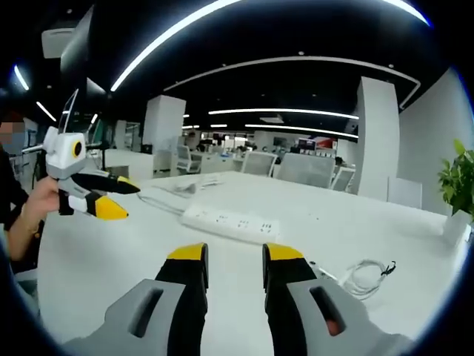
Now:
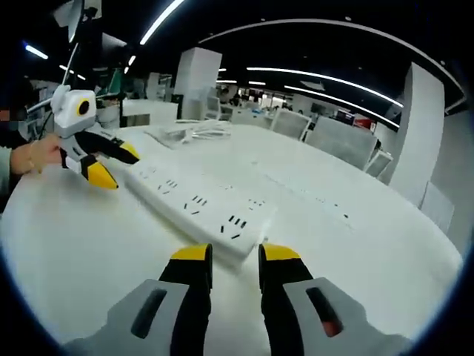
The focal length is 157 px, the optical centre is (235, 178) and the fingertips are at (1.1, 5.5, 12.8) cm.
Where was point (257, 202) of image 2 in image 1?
[265, 224]
